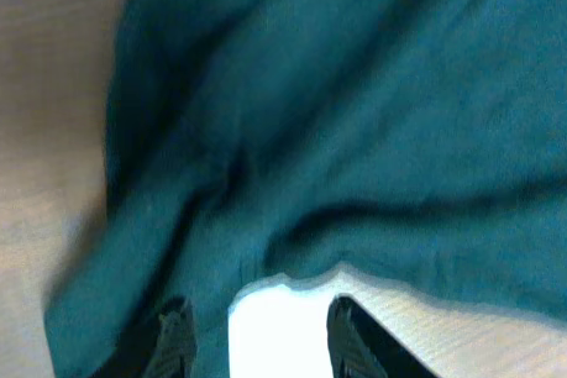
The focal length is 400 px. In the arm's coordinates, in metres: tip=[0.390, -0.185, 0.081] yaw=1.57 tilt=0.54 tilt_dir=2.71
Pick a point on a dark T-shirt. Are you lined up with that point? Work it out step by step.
Dark T-shirt: at (381, 106)
Spot straight below the gripper: (212, 254)
Gap right in the image: about 0.082 m
Gap up in the image: about 0.071 m
Image right, in the arm's axes = (cos(yaw), sin(yaw)) = (cos(1.57), sin(1.57)) = (0.001, 1.000)
Image up, in the arm's axes = (-sin(yaw), cos(yaw)) = (-1.000, 0.001)
Move = gap right * image right + gap up * image up = 0.082 * (0.001, 1.000) + 0.071 * (-1.000, 0.001) = (-0.071, 0.082) m
New position = tip + move = (0.390, -0.185) + (-0.071, 0.082) = (0.319, -0.103) m
Distance to move = sqrt((-0.071)^2 + 0.082^2) = 0.108 m
Lined up (within 0.02 m)? 0.108 >= 0.02, so no
